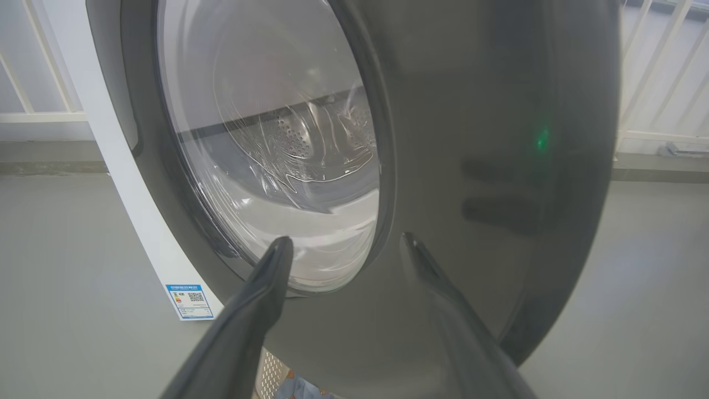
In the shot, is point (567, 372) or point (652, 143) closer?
point (567, 372)

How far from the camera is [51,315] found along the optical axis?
0.575 m

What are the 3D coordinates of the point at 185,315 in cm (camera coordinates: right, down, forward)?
(-34.0, 25.0, 56.0)

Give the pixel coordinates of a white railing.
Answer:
[39,117]

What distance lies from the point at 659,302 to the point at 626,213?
19.83 inches

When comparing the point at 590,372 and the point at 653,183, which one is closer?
the point at 590,372

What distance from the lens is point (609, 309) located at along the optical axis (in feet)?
2.178

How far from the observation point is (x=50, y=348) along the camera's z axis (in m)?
0.516

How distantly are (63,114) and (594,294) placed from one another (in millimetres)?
1913

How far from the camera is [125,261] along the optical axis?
2.375 ft

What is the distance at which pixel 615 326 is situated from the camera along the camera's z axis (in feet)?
2.048

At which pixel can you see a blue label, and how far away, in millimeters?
[189,301], 539 millimeters

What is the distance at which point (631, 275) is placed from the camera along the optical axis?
2.509 ft

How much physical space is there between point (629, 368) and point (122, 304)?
1.102 meters

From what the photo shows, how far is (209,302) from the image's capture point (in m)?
0.540

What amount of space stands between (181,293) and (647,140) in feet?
6.455

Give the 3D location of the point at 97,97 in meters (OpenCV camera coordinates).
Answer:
(-0.321, -0.121, 0.339)

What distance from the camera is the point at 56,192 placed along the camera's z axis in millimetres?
970

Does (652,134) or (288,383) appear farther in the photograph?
(652,134)
